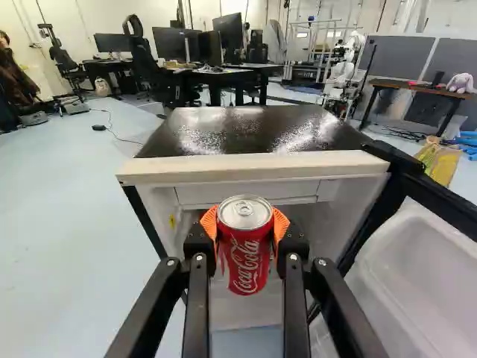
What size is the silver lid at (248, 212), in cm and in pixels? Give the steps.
True span: about 5.4 cm
Edge pixels: (218, 212), (272, 212)
Span in pixels = 272 - 218 = 54 px
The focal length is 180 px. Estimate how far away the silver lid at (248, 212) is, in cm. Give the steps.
Distance from the camera = focal length * true span / span in pixels = 180 * 5.4 / 54 = 18.0 cm
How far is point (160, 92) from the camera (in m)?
1.87
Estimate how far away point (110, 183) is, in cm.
155.3
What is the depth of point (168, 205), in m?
0.36
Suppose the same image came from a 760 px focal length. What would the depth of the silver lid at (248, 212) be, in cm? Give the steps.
Distance from the camera = focal length * true span / span in pixels = 760 * 5.4 / 54 = 76.0 cm
